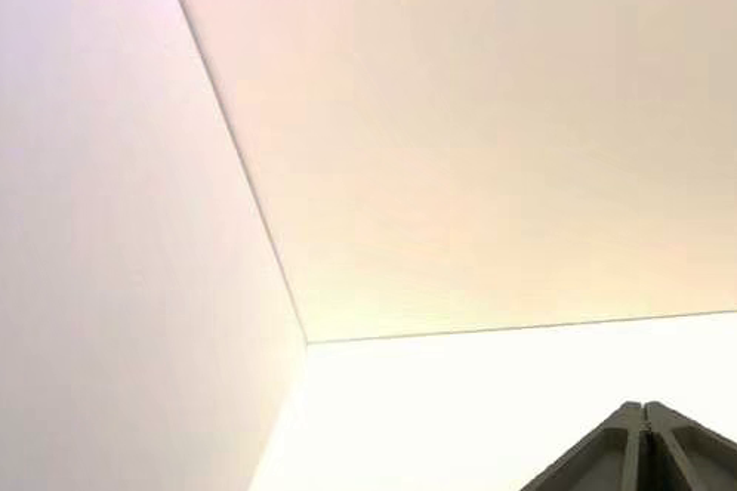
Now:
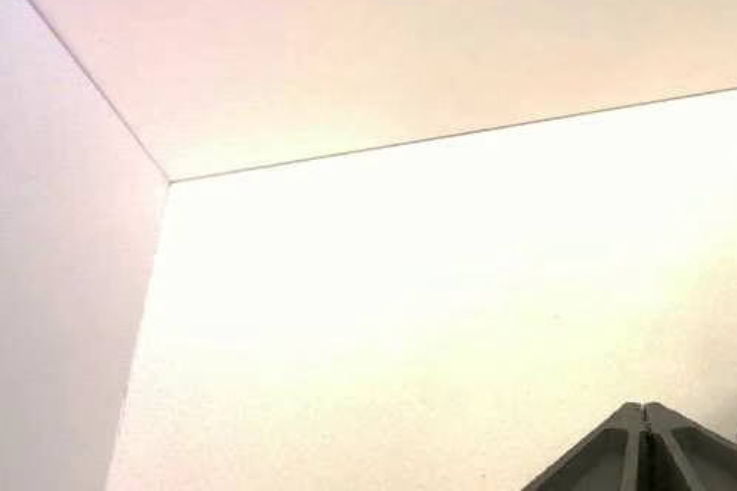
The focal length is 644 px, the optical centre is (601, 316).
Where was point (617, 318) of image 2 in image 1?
out of view
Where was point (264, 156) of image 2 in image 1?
[388, 328]
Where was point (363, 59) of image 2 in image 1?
[486, 259]
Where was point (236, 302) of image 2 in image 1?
[344, 448]
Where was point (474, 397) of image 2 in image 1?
out of view
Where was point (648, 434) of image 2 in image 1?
on the gripper
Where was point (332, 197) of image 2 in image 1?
[438, 367]
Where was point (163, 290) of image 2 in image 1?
[285, 431]
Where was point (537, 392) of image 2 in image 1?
out of view
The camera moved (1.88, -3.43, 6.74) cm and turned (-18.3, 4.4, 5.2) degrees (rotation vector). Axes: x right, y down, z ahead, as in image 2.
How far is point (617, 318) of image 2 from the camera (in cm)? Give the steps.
Same point in image 1: out of view, so can't triangulate
Estimated depth ~ 52.0 cm
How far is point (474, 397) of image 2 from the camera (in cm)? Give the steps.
Same point in image 1: out of view, so can't triangulate
Estimated depth ~ 48.7 cm
